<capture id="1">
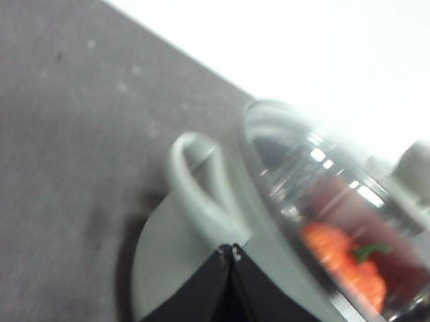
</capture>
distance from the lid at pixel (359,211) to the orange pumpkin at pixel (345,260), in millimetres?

roughly 50 millimeters

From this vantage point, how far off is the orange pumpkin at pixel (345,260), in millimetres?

roughly 300 millimeters

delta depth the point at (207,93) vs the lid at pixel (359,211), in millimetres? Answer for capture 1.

roughly 373 millimeters

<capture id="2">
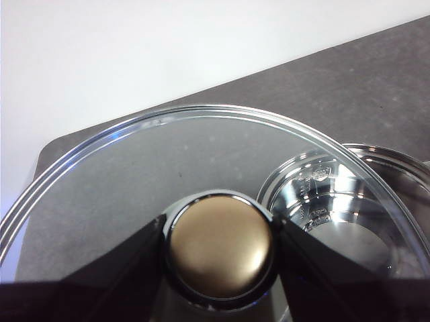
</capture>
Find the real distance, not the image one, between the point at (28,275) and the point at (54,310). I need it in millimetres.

roughly 625 millimeters

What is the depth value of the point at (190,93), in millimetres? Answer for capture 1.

roughly 653 millimeters

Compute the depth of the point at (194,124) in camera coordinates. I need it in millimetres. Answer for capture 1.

roughly 581 millimeters

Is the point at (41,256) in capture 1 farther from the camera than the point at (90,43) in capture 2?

nope

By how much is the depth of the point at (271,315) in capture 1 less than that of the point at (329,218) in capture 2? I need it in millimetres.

326 millimeters

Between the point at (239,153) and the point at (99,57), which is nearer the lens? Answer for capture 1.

the point at (239,153)

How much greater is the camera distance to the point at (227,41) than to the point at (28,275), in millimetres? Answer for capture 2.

roughly 218 millimeters

